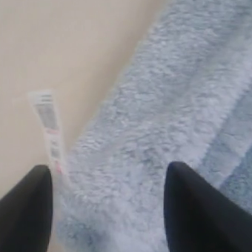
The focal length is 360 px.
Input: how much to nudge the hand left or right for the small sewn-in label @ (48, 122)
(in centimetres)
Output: It's 3.8 centimetres left.
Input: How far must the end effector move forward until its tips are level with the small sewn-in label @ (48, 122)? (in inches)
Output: 4.1 inches or so.
